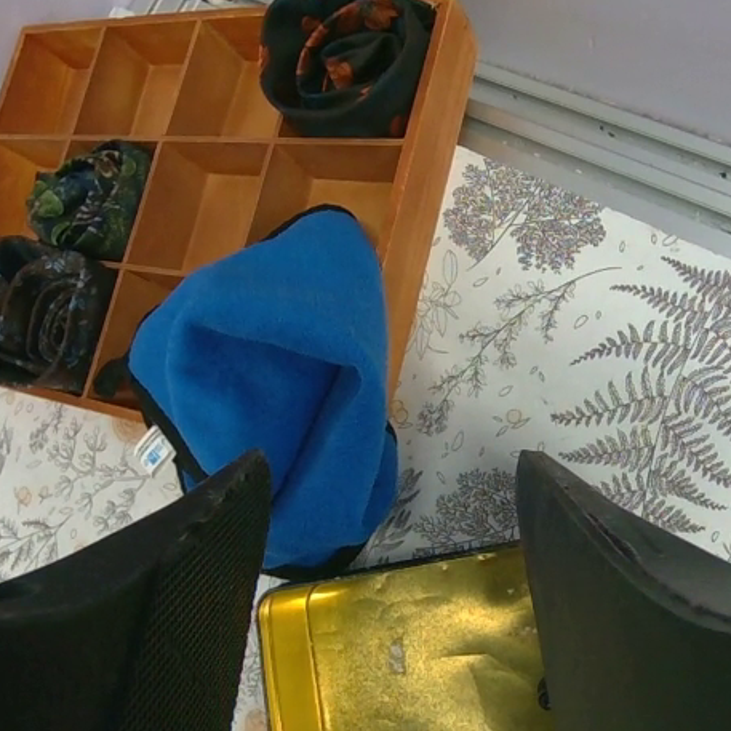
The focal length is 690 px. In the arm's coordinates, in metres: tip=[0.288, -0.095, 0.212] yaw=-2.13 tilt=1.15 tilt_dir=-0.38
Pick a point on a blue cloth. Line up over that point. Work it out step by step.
Blue cloth: at (258, 352)
Spot straight below the gripper: (565, 515)
Error right in the image: about -0.111 m
Error up in the image: about 0.068 m
Image right, in the arm's axes = (cos(yaw), sin(yaw)) = (cos(-2.13), sin(-2.13)) = (-0.531, -0.848)
Image up, in the arm's axes = (-sin(yaw), cos(yaw)) = (0.848, -0.531)
Move = error right * image right + error up * image up = -0.111 * (-0.531, -0.848) + 0.068 * (0.848, -0.531) = (0.117, 0.058) m
Goal = tip + move = (0.288, -0.095) + (0.117, 0.058) = (0.405, -0.037) m
Length of the move = sqrt(0.117^2 + 0.058^2) = 0.131 m
Lined up already (within 0.02 m)? 0.131 >= 0.02, so no
